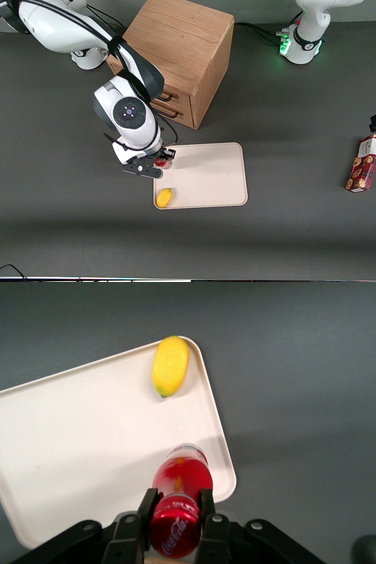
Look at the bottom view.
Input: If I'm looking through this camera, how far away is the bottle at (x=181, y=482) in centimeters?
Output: Around 15.5 centimetres.
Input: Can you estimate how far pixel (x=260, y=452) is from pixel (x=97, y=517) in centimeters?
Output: Around 29.2 centimetres.
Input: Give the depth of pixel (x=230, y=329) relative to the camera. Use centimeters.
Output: Around 33.9 centimetres.
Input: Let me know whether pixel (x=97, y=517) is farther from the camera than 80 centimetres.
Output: No.
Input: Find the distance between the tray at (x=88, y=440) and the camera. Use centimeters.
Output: Around 36.3 centimetres.
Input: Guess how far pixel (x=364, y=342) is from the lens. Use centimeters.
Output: Around 34.2 centimetres.
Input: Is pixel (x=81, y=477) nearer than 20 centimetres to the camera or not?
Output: No.
